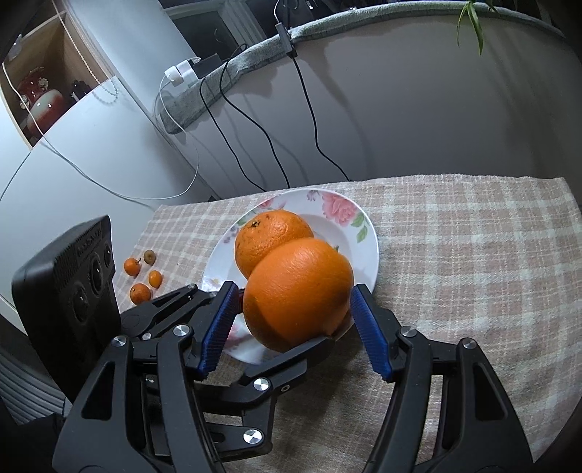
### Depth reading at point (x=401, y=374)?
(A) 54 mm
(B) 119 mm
A

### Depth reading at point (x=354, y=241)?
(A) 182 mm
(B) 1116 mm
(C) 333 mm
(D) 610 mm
A

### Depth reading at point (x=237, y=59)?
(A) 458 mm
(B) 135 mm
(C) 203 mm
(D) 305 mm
D

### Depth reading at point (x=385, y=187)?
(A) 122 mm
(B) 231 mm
B

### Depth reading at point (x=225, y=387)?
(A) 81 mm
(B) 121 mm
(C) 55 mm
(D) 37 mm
A

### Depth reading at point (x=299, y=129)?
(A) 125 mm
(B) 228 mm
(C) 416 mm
C

